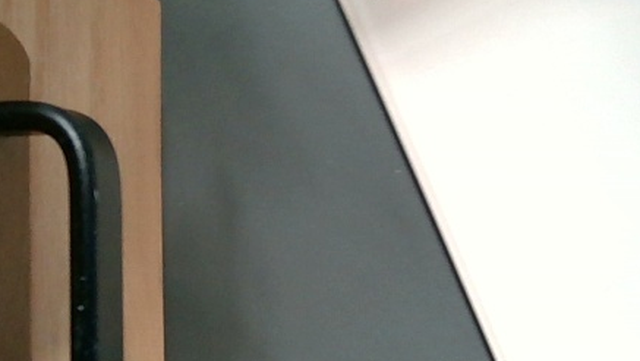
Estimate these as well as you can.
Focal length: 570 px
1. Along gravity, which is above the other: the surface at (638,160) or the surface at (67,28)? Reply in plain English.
Of the surface at (638,160) and the surface at (67,28), the surface at (67,28) is higher.
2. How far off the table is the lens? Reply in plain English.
The lens's height over the table is 389mm.
